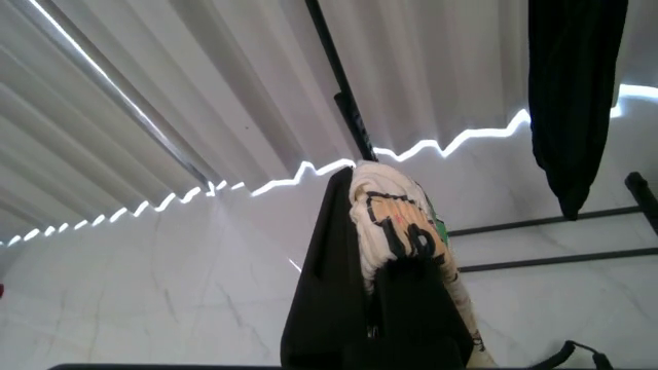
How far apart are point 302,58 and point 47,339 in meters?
1.903

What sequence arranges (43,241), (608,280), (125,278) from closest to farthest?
(608,280) → (125,278) → (43,241)

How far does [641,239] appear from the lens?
972 millimetres

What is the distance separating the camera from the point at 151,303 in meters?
1.571

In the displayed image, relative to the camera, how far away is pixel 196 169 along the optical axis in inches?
68.67

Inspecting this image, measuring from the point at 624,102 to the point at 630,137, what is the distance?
0.161 metres

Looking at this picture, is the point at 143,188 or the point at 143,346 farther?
the point at 143,188

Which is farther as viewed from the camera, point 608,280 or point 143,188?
point 143,188

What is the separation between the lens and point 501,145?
134.9cm

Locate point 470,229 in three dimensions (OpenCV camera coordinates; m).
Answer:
(0.513, 0.159, 1.191)

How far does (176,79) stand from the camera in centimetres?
130.8

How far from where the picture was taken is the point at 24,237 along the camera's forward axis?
92.38 inches

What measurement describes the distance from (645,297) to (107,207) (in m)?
2.505

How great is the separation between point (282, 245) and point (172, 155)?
74.1cm

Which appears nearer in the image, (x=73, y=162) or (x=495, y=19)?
(x=495, y=19)

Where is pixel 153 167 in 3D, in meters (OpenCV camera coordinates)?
(-0.911, -0.096, 1.758)

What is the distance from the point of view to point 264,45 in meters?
1.195

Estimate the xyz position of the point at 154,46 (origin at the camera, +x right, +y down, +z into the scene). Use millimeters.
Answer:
(-623, -503, 1205)

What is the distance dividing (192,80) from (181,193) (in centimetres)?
83.0

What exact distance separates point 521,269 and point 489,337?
24.1 centimetres

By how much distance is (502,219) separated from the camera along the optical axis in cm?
117.3

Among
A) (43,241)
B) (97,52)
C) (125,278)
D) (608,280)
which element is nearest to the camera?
(608,280)

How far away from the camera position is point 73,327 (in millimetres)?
1678
